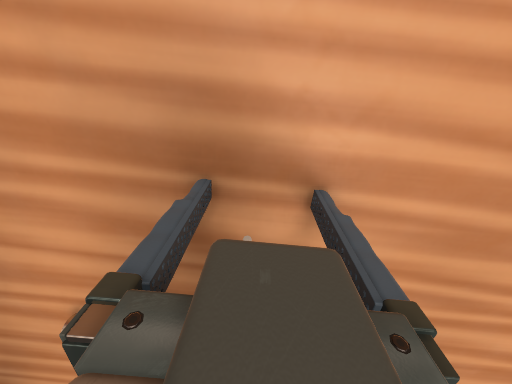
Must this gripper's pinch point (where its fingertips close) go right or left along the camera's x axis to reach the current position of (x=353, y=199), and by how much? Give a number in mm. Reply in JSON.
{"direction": "right", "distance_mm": 74}

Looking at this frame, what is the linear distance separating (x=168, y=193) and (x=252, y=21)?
0.133 m

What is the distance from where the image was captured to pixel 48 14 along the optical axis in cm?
12.3

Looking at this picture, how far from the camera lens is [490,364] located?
0.261 meters

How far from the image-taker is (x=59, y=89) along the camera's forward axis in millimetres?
141

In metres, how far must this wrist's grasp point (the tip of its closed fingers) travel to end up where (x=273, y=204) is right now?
0.014

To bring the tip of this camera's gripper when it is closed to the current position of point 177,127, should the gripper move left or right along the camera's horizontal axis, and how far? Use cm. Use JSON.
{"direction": "left", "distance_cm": 6.1}

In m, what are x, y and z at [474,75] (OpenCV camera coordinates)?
(0.136, -0.073, 0.130)

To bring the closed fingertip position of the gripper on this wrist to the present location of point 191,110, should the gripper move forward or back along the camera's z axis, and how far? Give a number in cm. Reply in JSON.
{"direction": "back", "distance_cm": 2.5}

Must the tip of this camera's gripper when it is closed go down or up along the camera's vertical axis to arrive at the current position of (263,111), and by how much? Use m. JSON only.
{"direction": "up", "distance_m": 0.057}

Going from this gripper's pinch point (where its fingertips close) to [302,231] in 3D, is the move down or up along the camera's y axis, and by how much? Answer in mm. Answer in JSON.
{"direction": "down", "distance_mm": 33}

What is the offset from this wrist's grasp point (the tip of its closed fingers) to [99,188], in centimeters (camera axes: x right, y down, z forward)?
(-13.4, -0.4, 0.3)

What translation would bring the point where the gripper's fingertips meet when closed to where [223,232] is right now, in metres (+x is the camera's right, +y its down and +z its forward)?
(-0.034, 0.035, 0.019)

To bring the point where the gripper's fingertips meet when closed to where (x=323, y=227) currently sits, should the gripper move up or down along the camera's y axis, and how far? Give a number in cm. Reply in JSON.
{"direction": "down", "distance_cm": 2.1}

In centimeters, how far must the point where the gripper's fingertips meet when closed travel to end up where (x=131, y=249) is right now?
13.8

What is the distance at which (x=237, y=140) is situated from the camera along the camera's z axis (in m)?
0.152

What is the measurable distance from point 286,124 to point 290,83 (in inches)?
1.00

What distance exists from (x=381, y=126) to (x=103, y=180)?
21.5 cm

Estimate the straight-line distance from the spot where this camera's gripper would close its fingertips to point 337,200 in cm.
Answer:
6.2

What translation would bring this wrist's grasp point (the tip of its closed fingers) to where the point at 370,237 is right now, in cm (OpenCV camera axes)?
(9.6, 3.9, 1.6)
